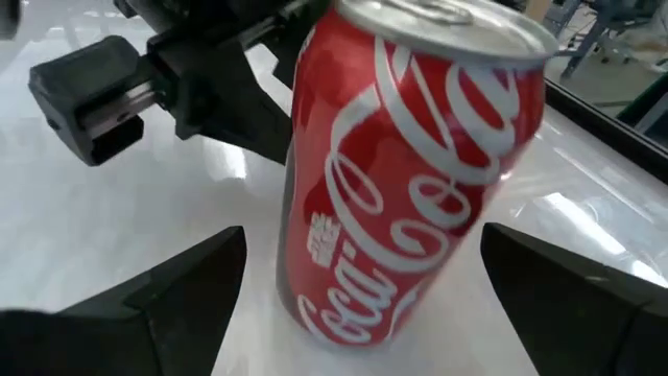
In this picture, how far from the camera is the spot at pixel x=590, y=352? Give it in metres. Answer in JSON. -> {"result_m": 0.07}
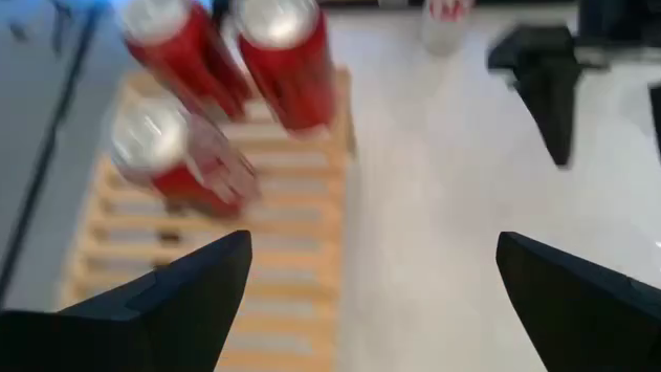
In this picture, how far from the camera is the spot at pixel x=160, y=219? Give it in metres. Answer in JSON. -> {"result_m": 0.31}
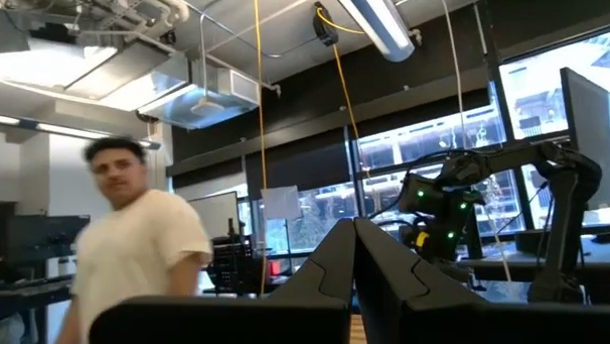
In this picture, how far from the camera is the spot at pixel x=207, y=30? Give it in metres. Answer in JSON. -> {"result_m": 3.11}
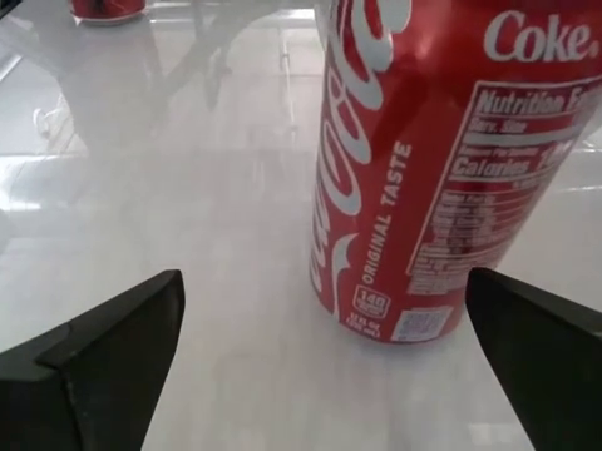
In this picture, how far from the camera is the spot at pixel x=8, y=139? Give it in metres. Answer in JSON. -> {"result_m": 0.24}
